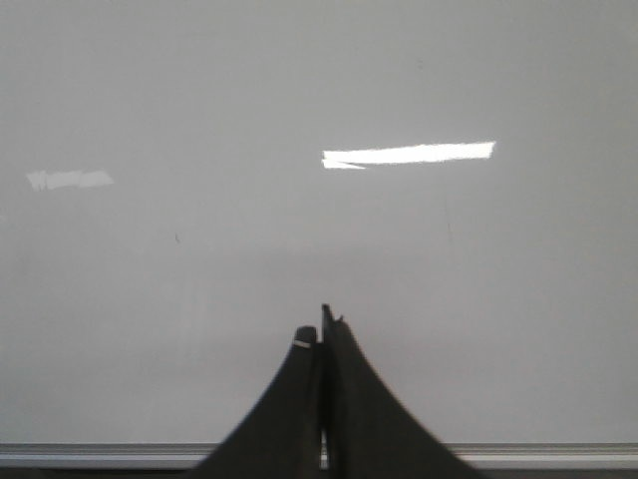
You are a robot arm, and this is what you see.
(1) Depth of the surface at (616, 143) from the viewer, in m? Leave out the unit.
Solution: 0.336
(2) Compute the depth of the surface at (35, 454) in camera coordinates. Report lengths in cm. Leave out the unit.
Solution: 38.8
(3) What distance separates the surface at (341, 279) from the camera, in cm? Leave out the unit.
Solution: 35.8
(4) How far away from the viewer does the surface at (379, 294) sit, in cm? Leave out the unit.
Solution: 35.6
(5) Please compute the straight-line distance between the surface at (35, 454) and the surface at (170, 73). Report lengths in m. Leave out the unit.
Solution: 0.313
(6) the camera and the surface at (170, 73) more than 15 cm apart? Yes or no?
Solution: yes
